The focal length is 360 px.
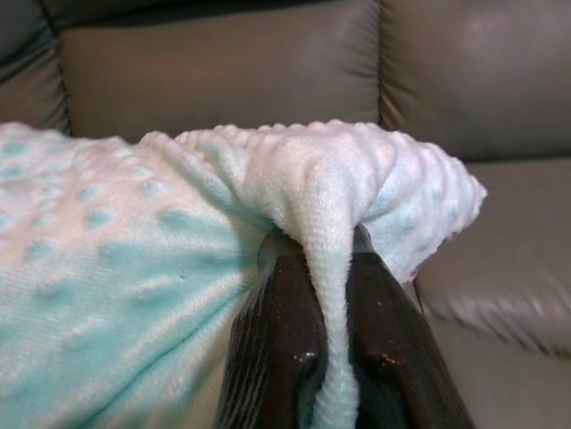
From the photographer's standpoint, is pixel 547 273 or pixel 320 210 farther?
pixel 547 273

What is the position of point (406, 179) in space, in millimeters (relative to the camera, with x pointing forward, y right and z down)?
(119, 39, -10)

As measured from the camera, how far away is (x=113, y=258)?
9.4 centimetres

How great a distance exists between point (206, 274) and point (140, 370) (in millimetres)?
28

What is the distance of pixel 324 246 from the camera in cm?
6.8

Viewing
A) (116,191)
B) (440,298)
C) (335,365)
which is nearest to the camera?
(335,365)

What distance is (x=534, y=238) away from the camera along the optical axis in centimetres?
49.0

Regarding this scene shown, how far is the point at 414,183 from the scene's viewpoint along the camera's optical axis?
123 millimetres

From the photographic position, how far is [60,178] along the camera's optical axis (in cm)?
13.0

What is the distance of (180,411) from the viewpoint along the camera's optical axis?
0.086 m

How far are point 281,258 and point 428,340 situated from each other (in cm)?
3.0

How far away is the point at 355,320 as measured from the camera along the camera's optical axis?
6.2 centimetres

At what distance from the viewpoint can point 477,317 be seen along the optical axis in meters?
0.430

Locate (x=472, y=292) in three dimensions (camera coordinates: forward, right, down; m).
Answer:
(0.448, 0.228, 0.101)

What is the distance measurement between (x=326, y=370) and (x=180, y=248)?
2.24 inches

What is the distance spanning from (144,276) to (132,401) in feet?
0.098

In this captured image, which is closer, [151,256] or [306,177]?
[306,177]

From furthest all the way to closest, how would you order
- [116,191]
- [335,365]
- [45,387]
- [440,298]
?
[440,298] → [116,191] → [45,387] → [335,365]

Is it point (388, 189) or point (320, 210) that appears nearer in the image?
point (320, 210)

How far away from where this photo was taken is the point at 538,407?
1.178ft

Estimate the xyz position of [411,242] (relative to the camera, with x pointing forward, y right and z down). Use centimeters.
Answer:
(13.1, 4.5, 1.2)

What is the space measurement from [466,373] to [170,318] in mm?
393

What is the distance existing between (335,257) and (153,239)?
0.183ft
